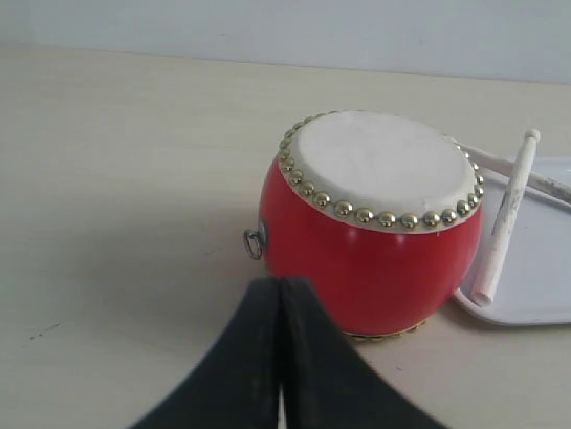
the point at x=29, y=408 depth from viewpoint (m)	0.279
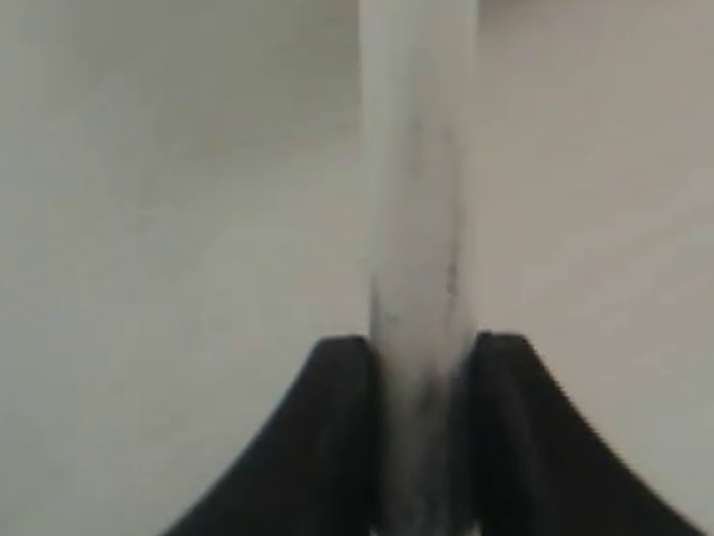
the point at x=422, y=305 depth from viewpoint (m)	0.105
